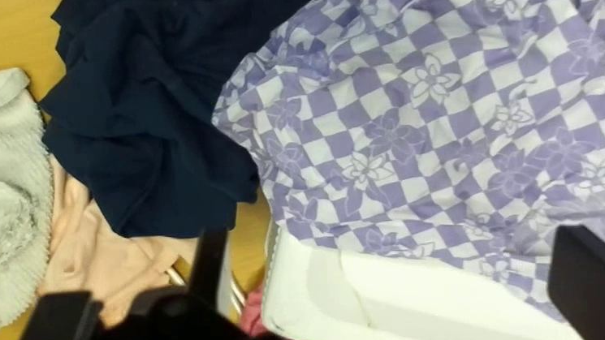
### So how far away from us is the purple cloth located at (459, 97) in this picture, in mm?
326 mm or so.

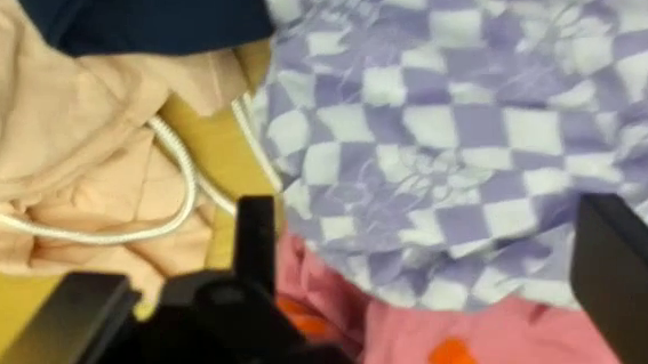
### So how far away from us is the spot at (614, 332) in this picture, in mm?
143 mm or so.

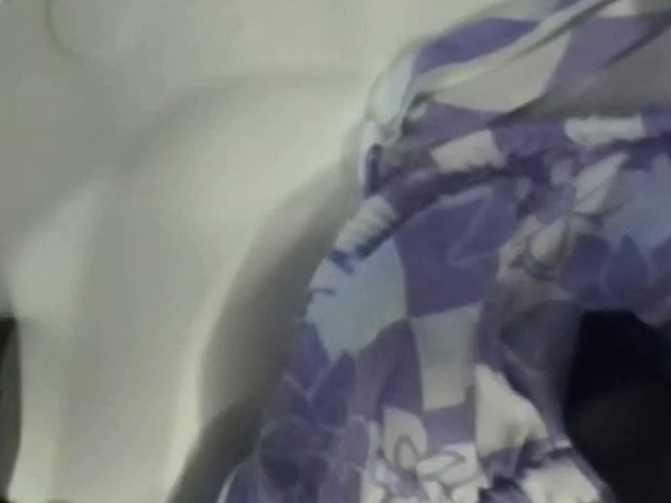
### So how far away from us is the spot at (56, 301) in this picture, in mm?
148 mm or so.

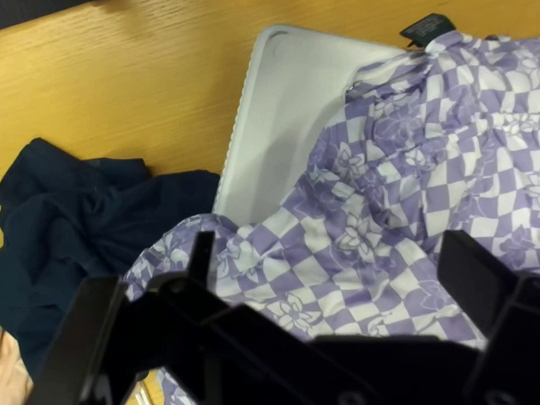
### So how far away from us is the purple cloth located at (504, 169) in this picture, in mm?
258 mm or so.

